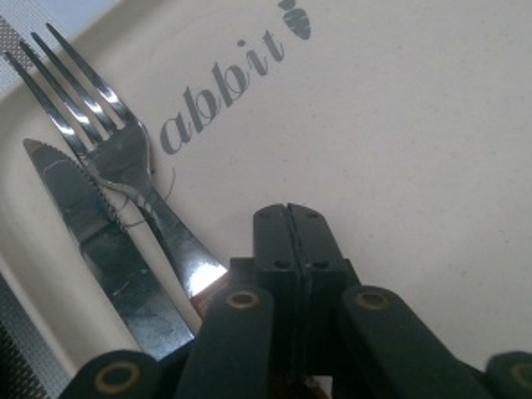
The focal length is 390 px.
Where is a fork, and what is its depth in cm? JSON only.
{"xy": [115, 157], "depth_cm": 13.1}
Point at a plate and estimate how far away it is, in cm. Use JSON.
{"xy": [417, 119], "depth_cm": 12.0}
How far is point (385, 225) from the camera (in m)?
0.112
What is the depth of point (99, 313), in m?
0.116
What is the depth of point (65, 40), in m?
0.136
